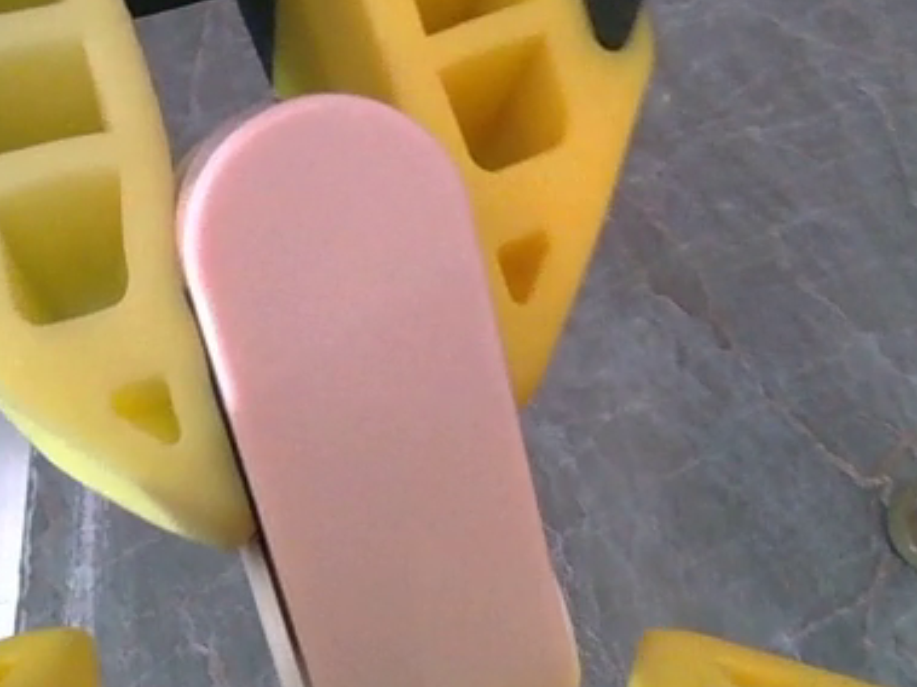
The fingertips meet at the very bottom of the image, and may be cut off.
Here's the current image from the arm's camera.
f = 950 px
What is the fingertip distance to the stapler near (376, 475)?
The stapler near (376, 475) sits 30 millimeters from the gripper's fingertips.
